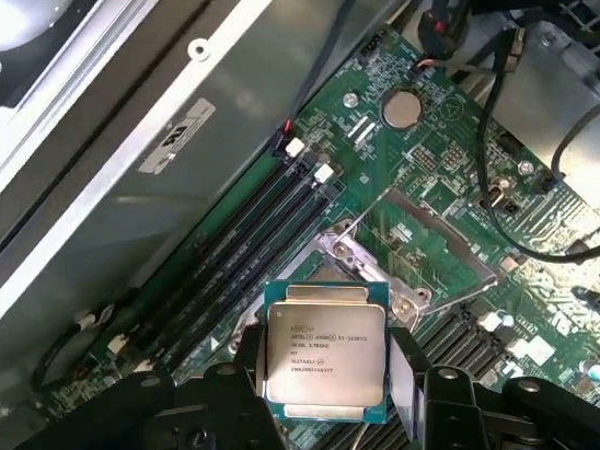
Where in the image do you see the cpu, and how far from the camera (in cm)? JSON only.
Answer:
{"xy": [325, 349], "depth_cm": 14.1}

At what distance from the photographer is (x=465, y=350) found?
0.24 m

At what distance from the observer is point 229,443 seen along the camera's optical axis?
75 millimetres

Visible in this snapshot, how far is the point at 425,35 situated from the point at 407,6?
47 millimetres

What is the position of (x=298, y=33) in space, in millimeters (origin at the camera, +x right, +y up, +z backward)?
(-1, 69, -154)

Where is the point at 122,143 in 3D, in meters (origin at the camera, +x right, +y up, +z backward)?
(-0.040, 0.018, -0.095)

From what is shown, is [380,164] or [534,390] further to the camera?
[380,164]

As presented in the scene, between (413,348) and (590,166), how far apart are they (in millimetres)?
191

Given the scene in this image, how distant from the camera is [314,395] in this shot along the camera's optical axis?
0.462 feet

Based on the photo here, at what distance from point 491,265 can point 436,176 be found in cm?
5.8

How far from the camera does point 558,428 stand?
0.09 metres

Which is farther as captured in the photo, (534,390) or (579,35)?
(579,35)

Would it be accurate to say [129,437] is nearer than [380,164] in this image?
Yes

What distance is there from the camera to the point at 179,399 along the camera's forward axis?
0.10m

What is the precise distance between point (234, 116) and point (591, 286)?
0.21 m

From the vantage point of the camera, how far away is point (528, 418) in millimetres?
95

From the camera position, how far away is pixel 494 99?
0.20 metres

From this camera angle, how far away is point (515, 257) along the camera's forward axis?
9.35 inches
